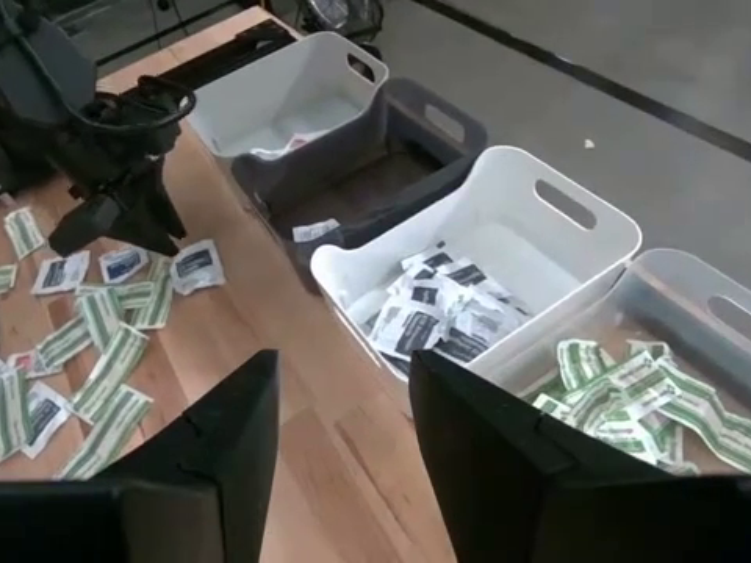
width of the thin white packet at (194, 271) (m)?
For the thin white packet at (194, 271), the width is 0.05 metres.
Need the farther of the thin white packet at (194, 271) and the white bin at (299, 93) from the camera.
Of the thin white packet at (194, 271) and the white bin at (299, 93), the one farther from the camera is the white bin.
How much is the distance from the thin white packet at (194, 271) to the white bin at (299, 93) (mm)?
distance from the thin white packet at (194, 271) to the white bin at (299, 93) is roughly 261 millimetres
